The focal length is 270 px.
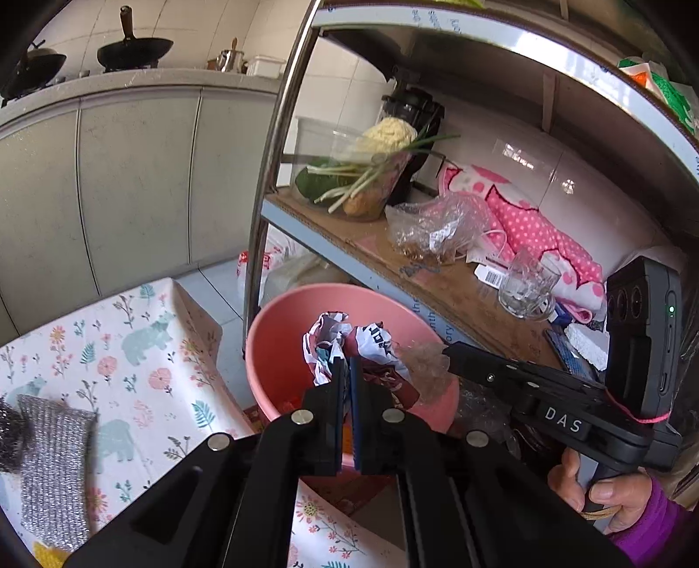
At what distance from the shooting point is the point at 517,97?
404 mm

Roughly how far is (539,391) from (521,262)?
30.4 cm

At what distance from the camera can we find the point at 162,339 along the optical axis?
0.679 feet

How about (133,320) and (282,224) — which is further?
(282,224)

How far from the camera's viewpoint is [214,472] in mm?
52

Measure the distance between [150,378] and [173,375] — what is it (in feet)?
0.077

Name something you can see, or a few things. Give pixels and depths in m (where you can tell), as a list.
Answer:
- crumpled printed wrapper (337, 341): 0.124 m
- counter (146, 78)
- floral-clothed table (144, 350): 0.194 m
- silver scouring cloth (53, 463)
- pink bin (280, 350): 0.307 m

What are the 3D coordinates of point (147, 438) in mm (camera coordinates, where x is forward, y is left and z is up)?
(141, 151, -107)

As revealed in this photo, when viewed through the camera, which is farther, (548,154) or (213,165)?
(213,165)

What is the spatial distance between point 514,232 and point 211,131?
0.914m

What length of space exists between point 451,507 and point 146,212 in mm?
969

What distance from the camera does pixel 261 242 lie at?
553 mm

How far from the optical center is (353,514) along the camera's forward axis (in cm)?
31.7

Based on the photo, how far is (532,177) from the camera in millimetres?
489

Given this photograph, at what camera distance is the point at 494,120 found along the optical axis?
48.6 centimetres

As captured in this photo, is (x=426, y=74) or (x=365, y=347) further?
(x=426, y=74)

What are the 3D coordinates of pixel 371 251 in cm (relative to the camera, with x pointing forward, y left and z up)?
(39.2, -3.5, 6.7)

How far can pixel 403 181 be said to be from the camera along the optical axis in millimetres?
536
